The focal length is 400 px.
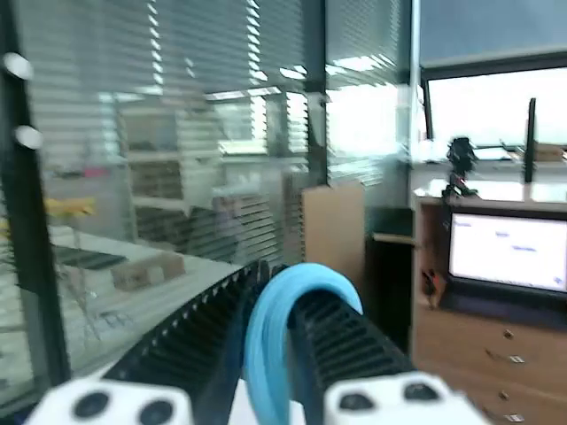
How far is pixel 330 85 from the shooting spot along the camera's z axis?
1274 mm

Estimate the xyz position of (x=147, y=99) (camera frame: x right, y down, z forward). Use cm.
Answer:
(-24.6, -20.1, 74.7)

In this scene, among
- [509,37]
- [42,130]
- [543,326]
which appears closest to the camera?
[42,130]

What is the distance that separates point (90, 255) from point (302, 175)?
0.662m

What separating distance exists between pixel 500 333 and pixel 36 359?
3.517ft

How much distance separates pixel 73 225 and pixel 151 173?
0.573 ft

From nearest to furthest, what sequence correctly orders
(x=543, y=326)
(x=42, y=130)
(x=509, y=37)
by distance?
1. (x=42, y=130)
2. (x=543, y=326)
3. (x=509, y=37)

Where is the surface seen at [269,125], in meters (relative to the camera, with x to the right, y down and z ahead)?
(-0.026, -0.217, 1.051)

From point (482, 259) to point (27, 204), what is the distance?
3.825ft

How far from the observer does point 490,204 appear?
41.50 inches

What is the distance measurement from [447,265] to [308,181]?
1.668 ft

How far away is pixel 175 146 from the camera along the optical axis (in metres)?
0.816

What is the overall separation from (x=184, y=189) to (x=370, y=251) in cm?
95.8

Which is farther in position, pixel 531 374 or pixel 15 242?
pixel 531 374

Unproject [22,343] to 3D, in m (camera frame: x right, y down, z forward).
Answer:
(-0.408, 0.216, 0.635)

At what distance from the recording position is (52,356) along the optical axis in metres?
0.673

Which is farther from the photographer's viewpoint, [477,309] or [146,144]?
[477,309]

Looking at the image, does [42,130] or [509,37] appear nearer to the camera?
[42,130]

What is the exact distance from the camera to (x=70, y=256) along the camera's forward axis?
2.199 ft

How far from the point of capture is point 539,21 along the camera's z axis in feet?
5.465

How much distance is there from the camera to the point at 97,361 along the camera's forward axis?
0.752 metres

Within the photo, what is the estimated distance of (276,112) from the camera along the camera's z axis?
1070mm

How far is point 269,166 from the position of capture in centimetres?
107.0
